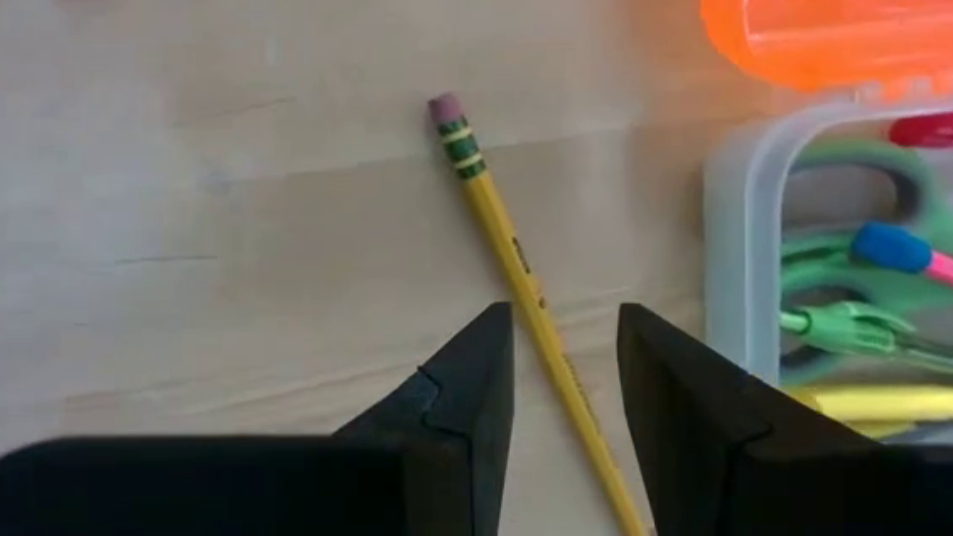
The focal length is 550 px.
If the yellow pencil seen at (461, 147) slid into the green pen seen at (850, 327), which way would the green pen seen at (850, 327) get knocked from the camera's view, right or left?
Right.
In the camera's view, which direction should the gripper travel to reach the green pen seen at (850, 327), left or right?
Right.
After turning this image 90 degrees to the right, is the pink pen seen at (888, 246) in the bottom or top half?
Bottom.
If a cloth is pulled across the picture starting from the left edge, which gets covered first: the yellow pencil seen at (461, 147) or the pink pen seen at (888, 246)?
The yellow pencil.
